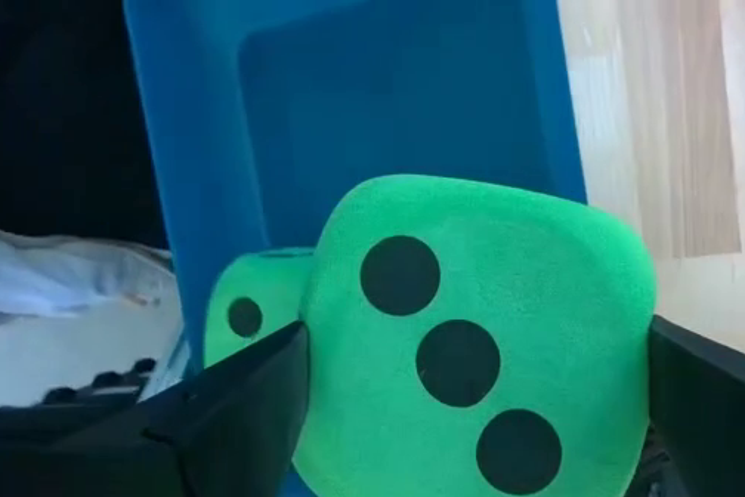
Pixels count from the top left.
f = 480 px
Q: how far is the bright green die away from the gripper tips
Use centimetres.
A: 1.2 cm
